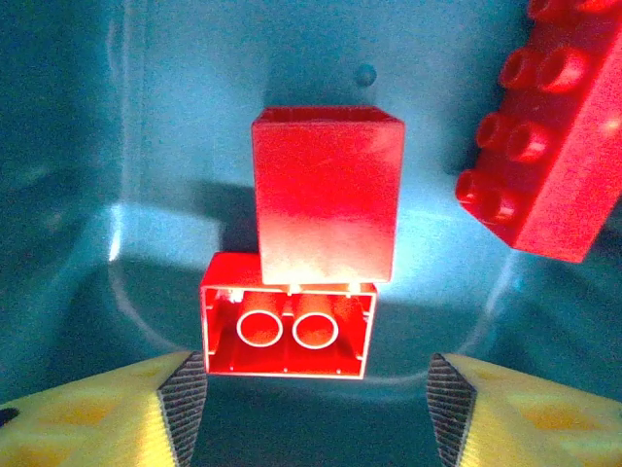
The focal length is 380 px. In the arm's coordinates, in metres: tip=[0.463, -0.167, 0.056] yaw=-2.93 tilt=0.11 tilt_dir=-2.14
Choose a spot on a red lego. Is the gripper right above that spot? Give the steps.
Red lego: pixel (309, 331)
Going straight down, the gripper lands at: (311, 324)
Offset right in the picture ≈ -0.001 m
Offset up in the picture ≈ -0.003 m
Picture right, in the arm's axes = (cos(yaw), sin(yaw)) = (cos(-2.93), sin(-2.93)) = (-0.978, -0.210)
Picture up, in the arm's axes = (-sin(yaw), cos(yaw)) = (0.210, -0.978)
Move = offset right × picture right + offset up × picture up = -0.001 × (-0.978, -0.210) + (-0.003) × (0.210, -0.978) = (0.000, 0.003) m
Target = tip + move = (0.463, -0.167) + (0.000, 0.003) = (0.463, -0.164) m
Length of the move = √(0.000² + 0.003²) = 0.003 m
Lined up (within 0.02 m)? 0.003 < 0.02, so yes
